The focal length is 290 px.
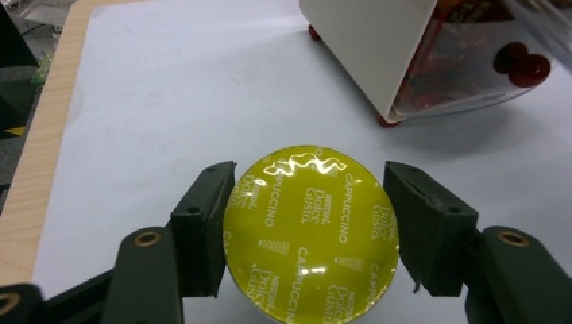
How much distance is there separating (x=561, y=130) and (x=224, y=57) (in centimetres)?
26.4

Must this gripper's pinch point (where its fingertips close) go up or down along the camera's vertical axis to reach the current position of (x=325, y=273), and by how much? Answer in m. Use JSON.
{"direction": "down", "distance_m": 0.023}

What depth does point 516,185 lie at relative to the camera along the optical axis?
0.176m

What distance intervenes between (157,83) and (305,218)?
0.194 meters

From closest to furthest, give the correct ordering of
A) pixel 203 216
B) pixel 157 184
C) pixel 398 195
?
pixel 203 216 < pixel 398 195 < pixel 157 184

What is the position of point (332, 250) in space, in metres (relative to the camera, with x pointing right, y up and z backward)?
(0.013, -0.025, -0.083)

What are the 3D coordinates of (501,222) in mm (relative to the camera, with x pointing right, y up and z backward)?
(119, -33, -160)

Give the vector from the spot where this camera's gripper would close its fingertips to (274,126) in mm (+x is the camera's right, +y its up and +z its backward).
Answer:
(-18, 32, -88)

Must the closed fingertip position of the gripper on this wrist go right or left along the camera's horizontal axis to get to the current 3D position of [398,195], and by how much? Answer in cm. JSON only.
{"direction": "right", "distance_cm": 2.5}

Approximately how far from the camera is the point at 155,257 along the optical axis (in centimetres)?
6.1

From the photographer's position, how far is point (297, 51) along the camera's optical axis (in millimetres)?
261

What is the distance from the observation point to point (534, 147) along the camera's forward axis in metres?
0.197

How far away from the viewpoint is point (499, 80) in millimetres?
176

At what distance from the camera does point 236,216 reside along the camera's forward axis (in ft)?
0.288

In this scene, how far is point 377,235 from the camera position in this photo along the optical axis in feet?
0.279

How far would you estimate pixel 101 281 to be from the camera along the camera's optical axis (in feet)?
0.207

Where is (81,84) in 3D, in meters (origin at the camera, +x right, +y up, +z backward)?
(-0.159, 0.061, -0.226)

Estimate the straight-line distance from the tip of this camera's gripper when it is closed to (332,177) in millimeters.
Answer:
23

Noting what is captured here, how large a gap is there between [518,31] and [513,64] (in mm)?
16

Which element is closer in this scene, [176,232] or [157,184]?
[176,232]

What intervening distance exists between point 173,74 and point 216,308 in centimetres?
18.2

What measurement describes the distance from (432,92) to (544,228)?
0.314 ft

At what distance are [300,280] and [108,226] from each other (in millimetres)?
119

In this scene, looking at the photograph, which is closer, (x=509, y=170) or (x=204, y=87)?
(x=509, y=170)

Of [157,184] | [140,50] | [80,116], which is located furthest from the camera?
[140,50]

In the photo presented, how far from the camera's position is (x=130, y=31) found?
27.8 centimetres

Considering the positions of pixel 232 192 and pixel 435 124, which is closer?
pixel 232 192
